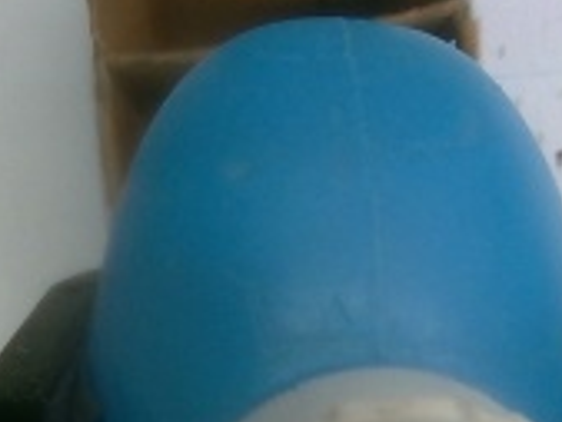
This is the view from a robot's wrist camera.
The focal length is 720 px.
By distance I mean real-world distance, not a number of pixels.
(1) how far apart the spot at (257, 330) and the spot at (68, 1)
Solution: 334mm.
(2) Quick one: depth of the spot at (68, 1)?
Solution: 366mm.
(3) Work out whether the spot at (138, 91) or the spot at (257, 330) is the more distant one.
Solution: The spot at (138, 91).
